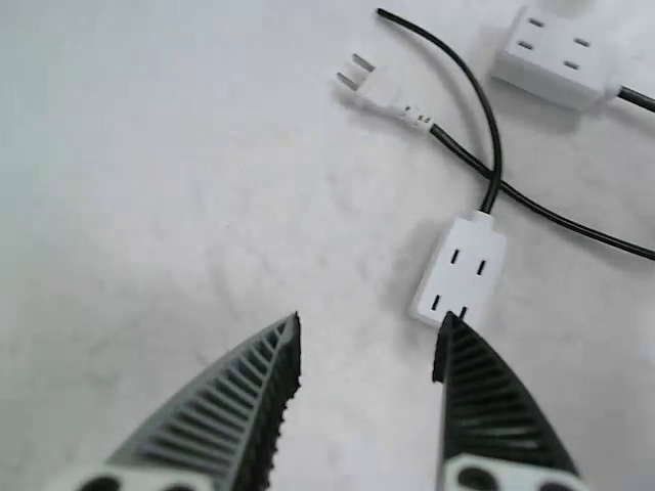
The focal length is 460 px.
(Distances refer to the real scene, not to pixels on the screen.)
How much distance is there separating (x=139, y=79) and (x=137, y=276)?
9.1cm

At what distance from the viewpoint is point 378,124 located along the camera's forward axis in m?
0.205

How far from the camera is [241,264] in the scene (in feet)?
0.682

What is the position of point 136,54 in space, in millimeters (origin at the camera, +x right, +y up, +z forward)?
(-83, 86, 217)

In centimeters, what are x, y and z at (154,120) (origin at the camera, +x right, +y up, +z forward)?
(-7.5, 5.5, 21.5)

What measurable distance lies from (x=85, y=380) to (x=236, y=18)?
0.178m

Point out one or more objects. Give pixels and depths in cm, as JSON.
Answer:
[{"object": "white two-outlet plastic socket block", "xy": [461, 268], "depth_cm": 18.9}, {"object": "loose white two-prong plug", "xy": [382, 89], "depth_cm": 20.2}, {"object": "white counter", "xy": [154, 185], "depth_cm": 21.3}]

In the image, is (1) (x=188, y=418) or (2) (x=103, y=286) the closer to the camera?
(1) (x=188, y=418)

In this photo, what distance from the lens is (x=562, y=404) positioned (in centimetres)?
19.6

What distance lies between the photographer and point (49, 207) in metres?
0.218

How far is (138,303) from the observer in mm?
212

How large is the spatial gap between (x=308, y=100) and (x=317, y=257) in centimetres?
7.0

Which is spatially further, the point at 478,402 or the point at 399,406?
the point at 399,406

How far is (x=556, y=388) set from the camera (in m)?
0.196

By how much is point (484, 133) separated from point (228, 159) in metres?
0.113

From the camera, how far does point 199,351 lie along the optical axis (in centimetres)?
20.7

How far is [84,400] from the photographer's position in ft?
0.692
